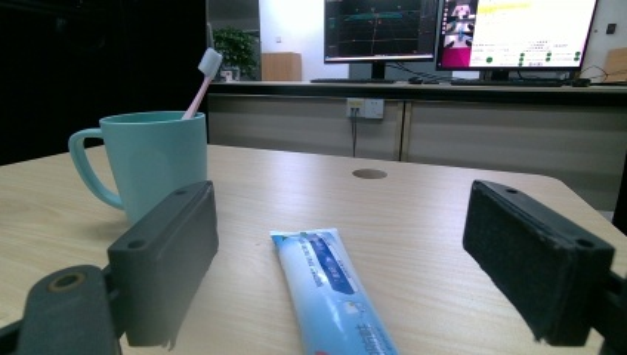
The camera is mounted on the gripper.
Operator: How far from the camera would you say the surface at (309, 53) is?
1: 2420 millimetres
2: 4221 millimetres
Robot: 2
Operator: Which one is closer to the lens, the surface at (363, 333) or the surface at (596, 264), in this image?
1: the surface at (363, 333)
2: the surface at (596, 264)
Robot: 2
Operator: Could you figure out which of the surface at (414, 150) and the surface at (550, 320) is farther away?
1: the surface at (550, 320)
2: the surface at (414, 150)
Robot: 2
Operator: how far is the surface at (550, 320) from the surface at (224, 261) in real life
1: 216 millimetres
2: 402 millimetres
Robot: 1
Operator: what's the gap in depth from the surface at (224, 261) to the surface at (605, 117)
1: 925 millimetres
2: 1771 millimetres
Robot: 1
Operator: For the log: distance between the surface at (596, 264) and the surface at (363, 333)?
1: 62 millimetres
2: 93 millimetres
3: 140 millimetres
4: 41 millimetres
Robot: 2
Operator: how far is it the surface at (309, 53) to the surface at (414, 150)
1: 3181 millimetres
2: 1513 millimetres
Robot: 1
